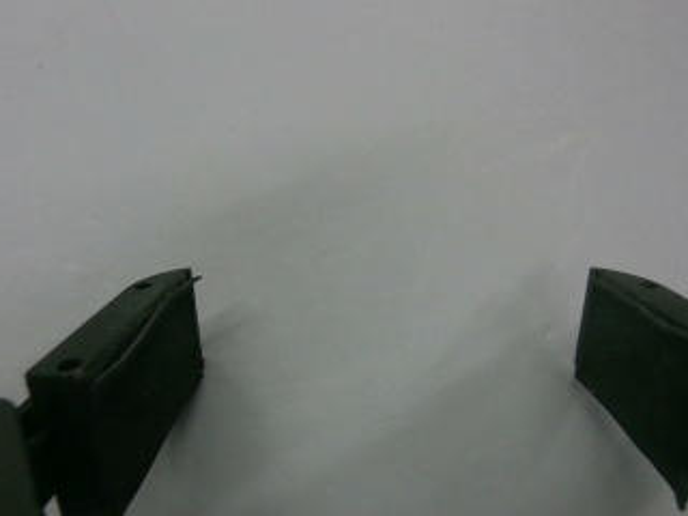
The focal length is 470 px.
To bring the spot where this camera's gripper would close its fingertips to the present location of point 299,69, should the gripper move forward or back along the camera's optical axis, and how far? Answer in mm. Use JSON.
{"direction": "forward", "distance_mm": 33}

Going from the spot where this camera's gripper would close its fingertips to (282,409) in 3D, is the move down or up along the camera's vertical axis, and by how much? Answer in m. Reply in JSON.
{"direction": "down", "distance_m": 0.024}

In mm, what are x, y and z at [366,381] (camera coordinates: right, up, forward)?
(5, -26, 100)

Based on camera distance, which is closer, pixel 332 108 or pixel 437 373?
pixel 437 373

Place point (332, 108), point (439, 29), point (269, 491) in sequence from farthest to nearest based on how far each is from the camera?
point (439, 29) > point (332, 108) > point (269, 491)

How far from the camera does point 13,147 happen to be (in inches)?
4.97

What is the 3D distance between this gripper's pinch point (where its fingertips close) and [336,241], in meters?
0.02

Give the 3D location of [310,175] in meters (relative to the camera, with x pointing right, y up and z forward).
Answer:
(-0.009, 0.022, 0.126)

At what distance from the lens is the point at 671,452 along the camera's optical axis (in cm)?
6.5

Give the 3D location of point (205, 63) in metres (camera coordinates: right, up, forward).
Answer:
(-0.043, 0.061, 0.146)

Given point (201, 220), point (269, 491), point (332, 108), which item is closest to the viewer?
point (269, 491)

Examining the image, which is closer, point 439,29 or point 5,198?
point 5,198

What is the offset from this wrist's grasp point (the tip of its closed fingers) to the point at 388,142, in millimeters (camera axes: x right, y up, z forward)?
(1, 40, 20)

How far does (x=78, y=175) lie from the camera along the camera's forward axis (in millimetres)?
123

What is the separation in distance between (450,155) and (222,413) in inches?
3.54

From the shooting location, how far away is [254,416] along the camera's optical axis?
0.10m

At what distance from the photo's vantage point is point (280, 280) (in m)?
0.11

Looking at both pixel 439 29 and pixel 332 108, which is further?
pixel 439 29

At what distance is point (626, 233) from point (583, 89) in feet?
0.18

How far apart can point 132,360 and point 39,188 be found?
81 millimetres

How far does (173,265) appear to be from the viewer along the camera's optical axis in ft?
0.36

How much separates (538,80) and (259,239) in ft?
0.35

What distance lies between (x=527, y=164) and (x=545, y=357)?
0.06 meters

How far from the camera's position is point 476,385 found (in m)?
0.10

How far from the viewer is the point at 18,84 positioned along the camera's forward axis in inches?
5.42

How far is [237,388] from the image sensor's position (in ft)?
0.32

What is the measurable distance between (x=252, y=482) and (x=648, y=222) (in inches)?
4.71
